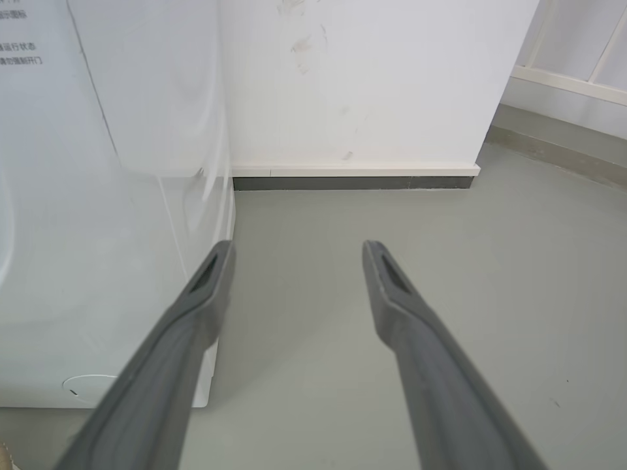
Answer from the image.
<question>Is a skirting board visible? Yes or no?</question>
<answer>Yes</answer>
